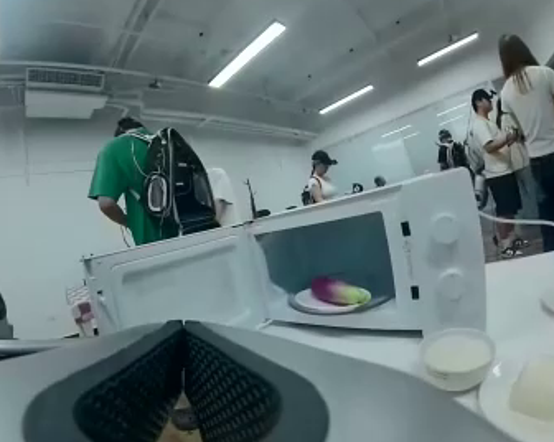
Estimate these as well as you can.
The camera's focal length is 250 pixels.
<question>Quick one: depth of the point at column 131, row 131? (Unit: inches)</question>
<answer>40.7</answer>
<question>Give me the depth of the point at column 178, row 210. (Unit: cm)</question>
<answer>91.8</answer>
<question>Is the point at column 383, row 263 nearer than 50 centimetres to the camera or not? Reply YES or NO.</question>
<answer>NO.</answer>
